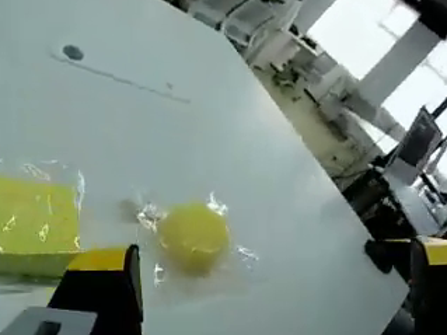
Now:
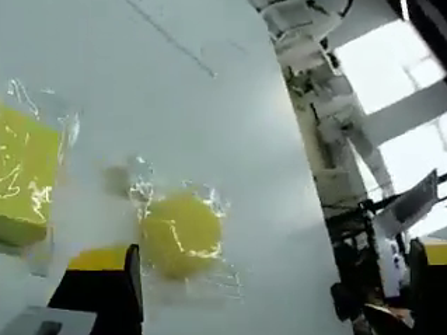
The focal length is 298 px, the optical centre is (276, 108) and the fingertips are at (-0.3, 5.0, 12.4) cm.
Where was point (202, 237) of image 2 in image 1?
[210, 236]
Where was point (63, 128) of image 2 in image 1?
[72, 183]
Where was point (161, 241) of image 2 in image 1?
[175, 247]
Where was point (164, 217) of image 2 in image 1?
[173, 228]
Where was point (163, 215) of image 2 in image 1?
[171, 226]
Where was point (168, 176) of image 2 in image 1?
[170, 197]
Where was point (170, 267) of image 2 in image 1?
[185, 265]
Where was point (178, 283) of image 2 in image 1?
[197, 278]
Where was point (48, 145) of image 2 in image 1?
[65, 198]
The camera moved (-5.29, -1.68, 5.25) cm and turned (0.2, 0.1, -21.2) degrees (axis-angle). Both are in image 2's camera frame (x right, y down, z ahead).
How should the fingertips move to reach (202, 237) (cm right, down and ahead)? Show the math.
Same point in image 1: (210, 236)
Lens distortion: too large to triangulate
Estimated depth ≈ 25.4 cm
Right of the camera ≈ -6.9 cm
Down from the camera ≈ 12.1 cm
From the fingertips = (right, down, depth) - fingertips = (-6.9, 12.1, 25.4) - (-0.3, 5.0, 12.4) = (-6.6, 7.1, 13.0) cm
Between the fingers? no
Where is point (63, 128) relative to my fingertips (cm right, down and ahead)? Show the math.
Same point in image 1: (72, 183)
Lens distortion: too large to triangulate
Estimated depth ≈ 20.1 cm
Right of the camera ≈ -17.7 cm
Down from the camera ≈ 1.7 cm
From the fingertips = (right, down, depth) - fingertips = (-17.7, 1.7, 20.1) - (-0.3, 5.0, 12.4) = (-17.4, -3.3, 7.7) cm
Between the fingers? no
